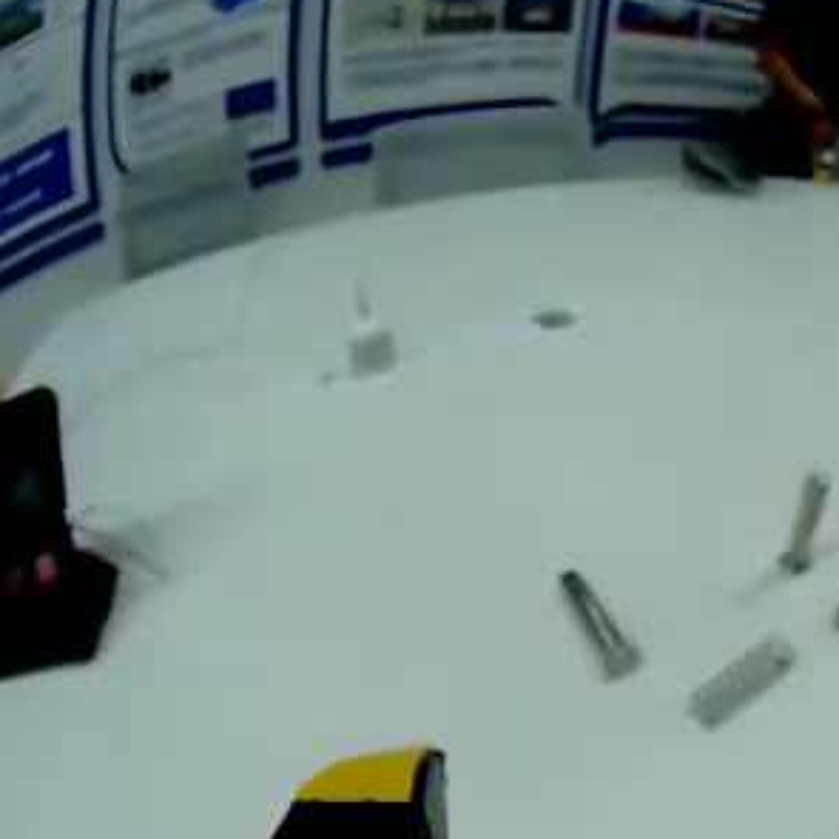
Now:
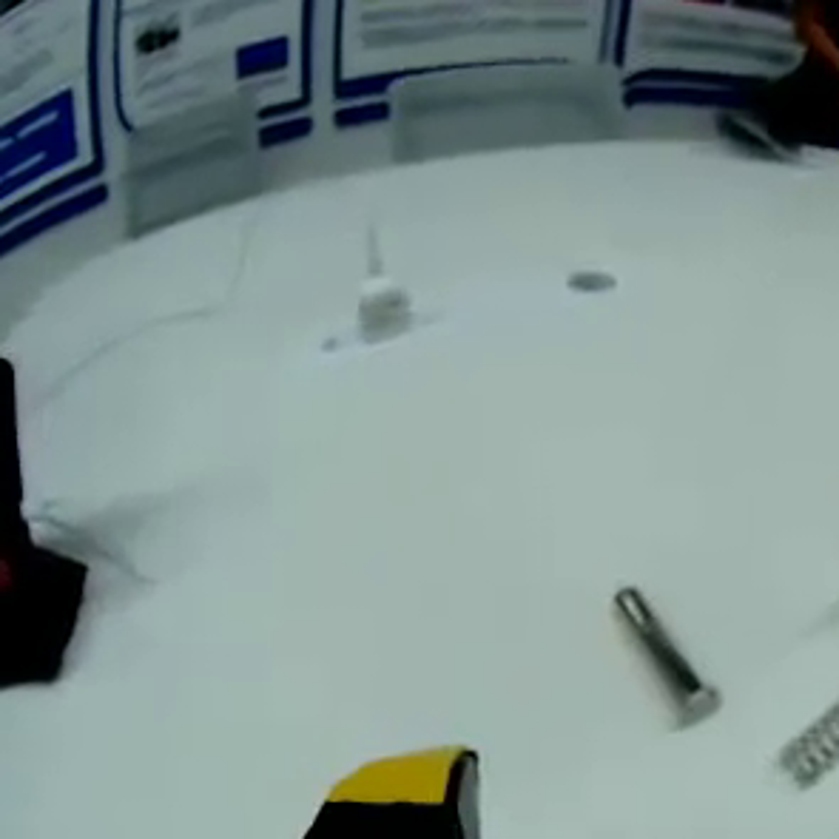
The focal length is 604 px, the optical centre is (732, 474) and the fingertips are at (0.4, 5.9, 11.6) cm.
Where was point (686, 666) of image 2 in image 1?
[616, 633]
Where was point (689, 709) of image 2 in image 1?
[616, 667]
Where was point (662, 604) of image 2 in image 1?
[598, 583]
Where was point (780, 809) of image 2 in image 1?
[686, 746]
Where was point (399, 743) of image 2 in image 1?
[369, 737]
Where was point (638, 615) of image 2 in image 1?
[578, 593]
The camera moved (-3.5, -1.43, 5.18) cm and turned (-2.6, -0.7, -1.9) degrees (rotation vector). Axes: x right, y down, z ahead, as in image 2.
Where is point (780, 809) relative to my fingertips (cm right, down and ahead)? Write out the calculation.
In image 1: (686, 746)
Lens distortion: too large to triangulate
Estimated depth ≈ 18.1 cm
Right of the camera ≈ 1.6 cm
Down from the camera ≈ 11.3 cm
From the fingertips = (right, down, depth) − fingertips = (1.6, 11.3, 18.1) − (0.4, 5.9, 11.6) = (1.2, 5.4, 6.5) cm
Between the fingers? no
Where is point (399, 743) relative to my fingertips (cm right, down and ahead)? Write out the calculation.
In image 1: (369, 737)
Lens distortion: too large to triangulate
Estimated depth ≈ 17.1 cm
Right of the camera ≈ -11.5 cm
Down from the camera ≈ 9.3 cm
From the fingertips = (right, down, depth) − fingertips = (-11.5, 9.3, 17.1) − (0.4, 5.9, 11.6) = (-11.9, 3.4, 5.5) cm
Between the fingers? no
